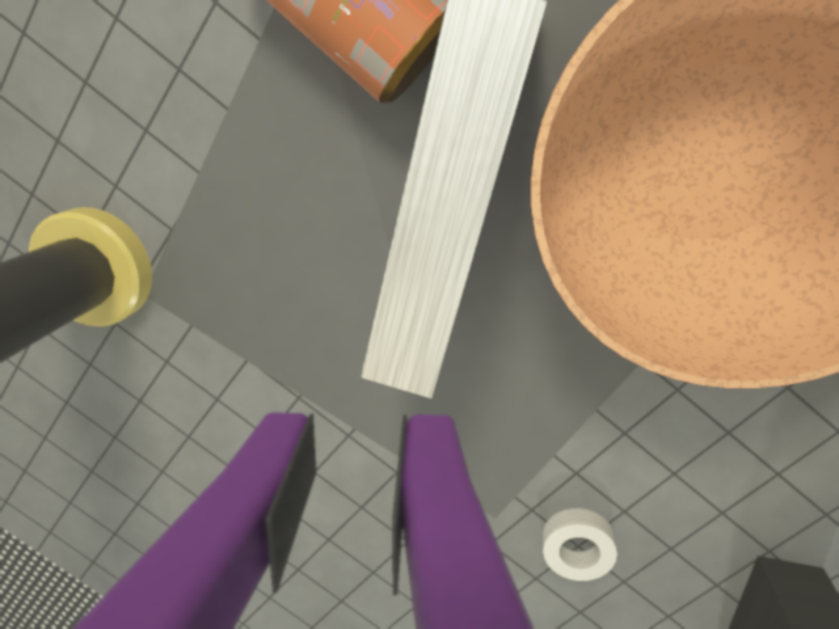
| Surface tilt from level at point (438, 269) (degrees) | 0 |
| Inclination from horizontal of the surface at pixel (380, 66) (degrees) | 24 |
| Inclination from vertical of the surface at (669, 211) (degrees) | 90 |
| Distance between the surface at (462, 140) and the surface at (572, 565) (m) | 0.37 |
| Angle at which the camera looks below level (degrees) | 66 |
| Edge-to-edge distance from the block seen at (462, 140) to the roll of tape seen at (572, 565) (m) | 0.19 |
